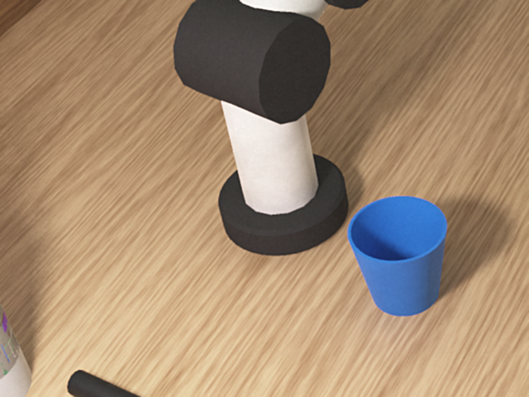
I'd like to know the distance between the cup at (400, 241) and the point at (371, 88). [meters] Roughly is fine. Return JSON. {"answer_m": 0.3}
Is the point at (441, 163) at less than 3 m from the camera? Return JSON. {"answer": true}
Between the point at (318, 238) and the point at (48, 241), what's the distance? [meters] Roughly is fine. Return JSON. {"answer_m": 0.3}
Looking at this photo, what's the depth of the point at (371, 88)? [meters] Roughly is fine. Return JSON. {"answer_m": 1.4}
